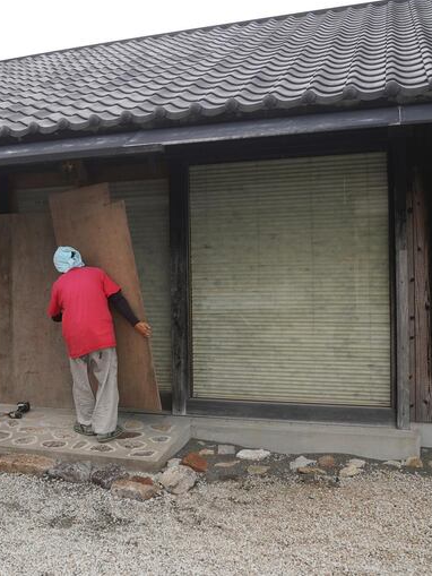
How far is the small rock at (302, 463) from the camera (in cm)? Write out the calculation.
Endpoints: (291, 470), (315, 460)
Actual size ~ 25.0 cm
Size in pixels = sqrt((315 - 291)**2 + (470 - 460)**2) = 26 px
Focal length ~ 590 px
Depth = focal length * actual size / size in pixels = 590 * 25.0 / 26 = 567.3 cm
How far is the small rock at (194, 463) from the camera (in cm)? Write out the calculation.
Endpoints: (183, 457), (207, 470)
Actual size ~ 25.7 cm
Size in pixels = sqrt((207 - 183)**2 + (470 - 457)**2) = 27 px
Depth = focal length * actual size / size in pixels = 590 * 25.7 / 27 = 561.6 cm
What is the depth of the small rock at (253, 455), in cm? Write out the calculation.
Endpoints: (235, 454), (270, 455)
Actual size ~ 34.9 cm
Size in pixels = sqrt((270 - 235)**2 + (455 - 454)**2) = 35 px
Depth = focal length * actual size / size in pixels = 590 * 34.9 / 35 = 588.3 cm
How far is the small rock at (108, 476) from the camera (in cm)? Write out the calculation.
Endpoints: (95, 484), (119, 465)
Actual size ~ 26.8 cm
Size in pixels = sqrt((119 - 95)**2 + (484 - 465)**2) = 31 px
Depth = focal length * actual size / size in pixels = 590 * 26.8 / 31 = 510.1 cm
